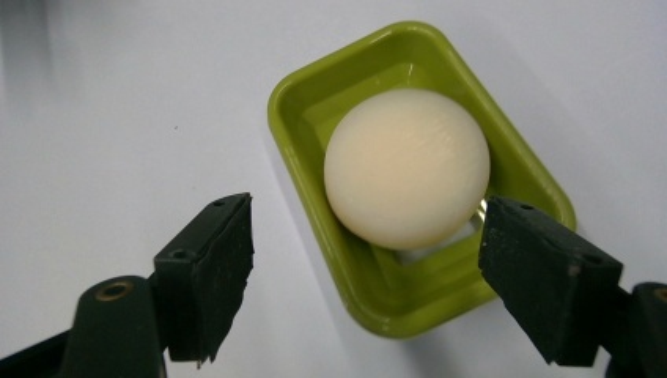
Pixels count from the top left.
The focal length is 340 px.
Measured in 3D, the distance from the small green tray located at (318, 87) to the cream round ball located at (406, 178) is 2.9in.
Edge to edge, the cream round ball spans 2.5in.
